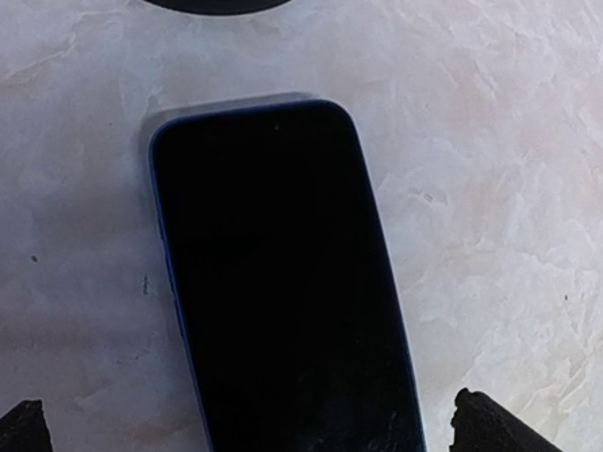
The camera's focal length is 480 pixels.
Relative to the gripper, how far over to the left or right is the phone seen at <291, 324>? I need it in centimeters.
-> Right by 1.3 centimeters
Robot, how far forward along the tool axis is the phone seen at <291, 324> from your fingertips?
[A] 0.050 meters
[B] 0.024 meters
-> A
